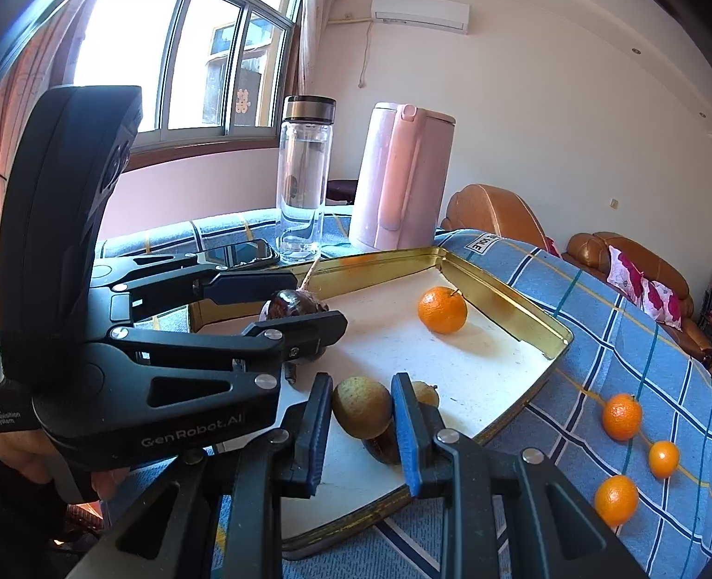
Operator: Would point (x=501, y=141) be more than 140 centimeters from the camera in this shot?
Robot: yes
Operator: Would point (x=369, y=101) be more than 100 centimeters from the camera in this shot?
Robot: yes
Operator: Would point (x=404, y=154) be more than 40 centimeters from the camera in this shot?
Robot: no
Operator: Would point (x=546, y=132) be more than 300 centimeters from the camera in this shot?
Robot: no
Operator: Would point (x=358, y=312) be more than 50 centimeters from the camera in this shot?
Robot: no
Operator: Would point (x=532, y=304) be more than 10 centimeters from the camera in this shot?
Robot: yes
